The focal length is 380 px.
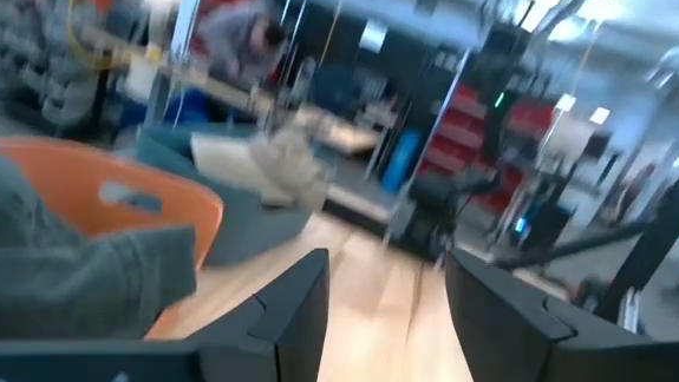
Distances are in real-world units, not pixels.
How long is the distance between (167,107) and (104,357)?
9.909ft

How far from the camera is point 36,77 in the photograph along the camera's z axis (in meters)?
2.447

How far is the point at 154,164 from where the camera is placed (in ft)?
1.629

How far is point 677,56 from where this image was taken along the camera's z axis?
317.4 centimetres

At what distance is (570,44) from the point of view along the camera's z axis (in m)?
3.350

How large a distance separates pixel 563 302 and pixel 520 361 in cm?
1.4

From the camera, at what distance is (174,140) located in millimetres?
572

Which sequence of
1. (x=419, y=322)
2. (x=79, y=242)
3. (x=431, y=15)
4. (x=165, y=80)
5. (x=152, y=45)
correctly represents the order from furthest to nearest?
(x=431, y=15)
(x=165, y=80)
(x=152, y=45)
(x=419, y=322)
(x=79, y=242)

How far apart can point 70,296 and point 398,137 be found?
143.56 inches

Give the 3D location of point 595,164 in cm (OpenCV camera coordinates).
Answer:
(223.3, -23.2, 322.4)

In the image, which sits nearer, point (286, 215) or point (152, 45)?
point (286, 215)

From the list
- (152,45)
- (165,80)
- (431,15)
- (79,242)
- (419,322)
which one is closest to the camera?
(79,242)

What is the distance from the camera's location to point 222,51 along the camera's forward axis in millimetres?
2427

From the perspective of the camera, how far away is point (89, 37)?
2.277 m

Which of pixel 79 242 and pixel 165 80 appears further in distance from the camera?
pixel 165 80

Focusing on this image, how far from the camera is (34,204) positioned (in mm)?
273

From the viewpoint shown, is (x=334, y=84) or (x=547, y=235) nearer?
(x=334, y=84)

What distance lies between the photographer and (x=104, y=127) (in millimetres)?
2725

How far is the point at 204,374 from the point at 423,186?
2.284 ft

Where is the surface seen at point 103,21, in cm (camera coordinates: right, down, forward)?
(-134.2, -96.4, 224.0)

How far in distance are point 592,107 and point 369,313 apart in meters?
3.780

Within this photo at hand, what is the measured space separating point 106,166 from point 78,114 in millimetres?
2641

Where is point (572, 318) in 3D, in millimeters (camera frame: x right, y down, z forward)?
(39, 22, 62)
